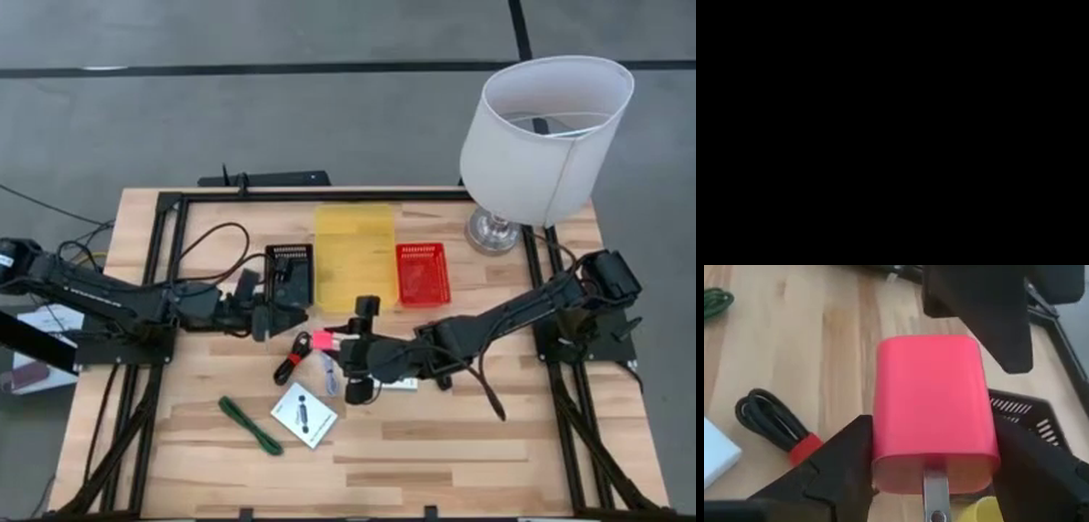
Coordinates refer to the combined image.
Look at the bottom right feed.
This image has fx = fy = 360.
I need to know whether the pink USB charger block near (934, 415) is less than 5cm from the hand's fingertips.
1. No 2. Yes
2.
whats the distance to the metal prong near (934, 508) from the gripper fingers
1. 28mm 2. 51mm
1.
